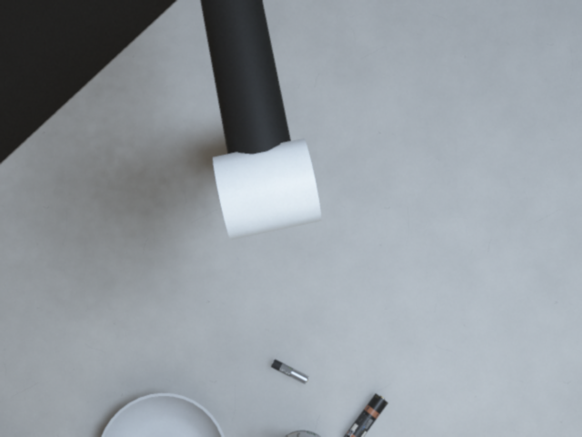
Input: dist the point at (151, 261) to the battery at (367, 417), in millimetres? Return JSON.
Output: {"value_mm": 309}
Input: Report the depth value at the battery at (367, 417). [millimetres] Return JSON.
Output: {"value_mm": 924}
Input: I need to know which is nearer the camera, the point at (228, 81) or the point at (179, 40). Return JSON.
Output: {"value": "point at (228, 81)"}
